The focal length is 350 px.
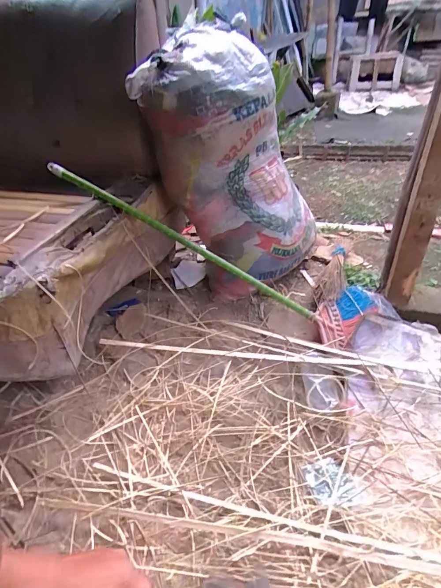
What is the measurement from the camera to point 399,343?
2.980ft

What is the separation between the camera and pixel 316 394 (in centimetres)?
81.9

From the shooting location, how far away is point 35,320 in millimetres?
651

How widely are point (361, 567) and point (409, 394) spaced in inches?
15.01

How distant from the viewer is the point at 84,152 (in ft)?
3.64

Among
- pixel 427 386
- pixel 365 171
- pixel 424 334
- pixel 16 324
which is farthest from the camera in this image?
pixel 365 171

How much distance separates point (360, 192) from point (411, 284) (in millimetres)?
1404

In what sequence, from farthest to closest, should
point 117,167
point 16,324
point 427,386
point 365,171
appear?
point 365,171 → point 117,167 → point 427,386 → point 16,324

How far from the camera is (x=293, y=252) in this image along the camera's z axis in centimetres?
107.6

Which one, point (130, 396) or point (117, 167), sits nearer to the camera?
point (130, 396)

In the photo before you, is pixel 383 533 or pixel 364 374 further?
pixel 364 374

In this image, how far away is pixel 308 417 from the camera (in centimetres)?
77.5

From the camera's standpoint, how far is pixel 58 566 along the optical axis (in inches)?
15.65

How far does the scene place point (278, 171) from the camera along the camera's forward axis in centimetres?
103.2

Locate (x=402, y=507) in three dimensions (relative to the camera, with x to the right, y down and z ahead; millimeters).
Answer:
(325, 380, 623)

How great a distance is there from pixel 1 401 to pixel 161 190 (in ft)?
2.35

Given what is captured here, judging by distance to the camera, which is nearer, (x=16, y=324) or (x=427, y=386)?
(x=16, y=324)

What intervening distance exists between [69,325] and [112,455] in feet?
0.87

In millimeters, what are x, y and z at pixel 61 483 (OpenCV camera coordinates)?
(-291, 346, 639)

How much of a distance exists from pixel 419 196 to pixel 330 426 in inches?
23.40

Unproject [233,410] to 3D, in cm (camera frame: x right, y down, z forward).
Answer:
(2.8, 25.3, 76.0)

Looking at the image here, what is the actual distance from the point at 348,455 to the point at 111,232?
73.0 cm

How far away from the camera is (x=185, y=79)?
71.5cm
